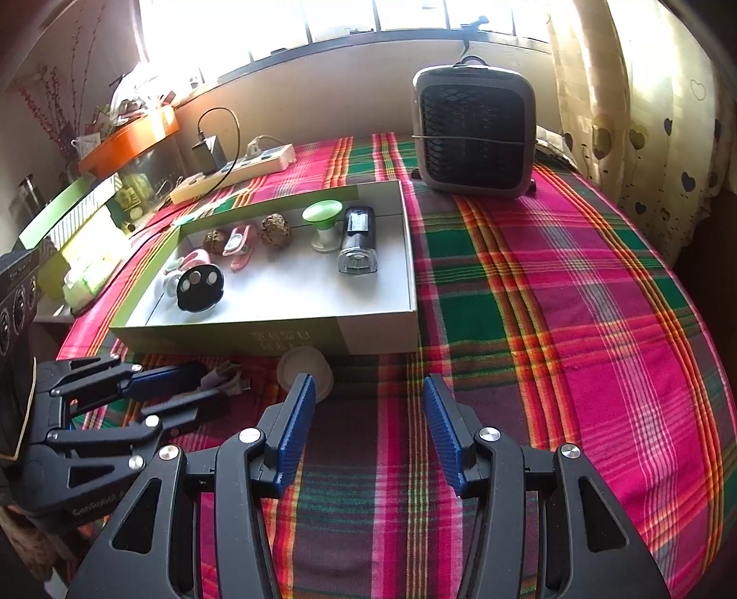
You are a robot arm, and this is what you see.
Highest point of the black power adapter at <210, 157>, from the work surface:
8.8 centimeters
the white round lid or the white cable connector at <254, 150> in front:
The white round lid
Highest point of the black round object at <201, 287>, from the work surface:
3.0 centimeters
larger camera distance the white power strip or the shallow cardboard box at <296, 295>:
The white power strip
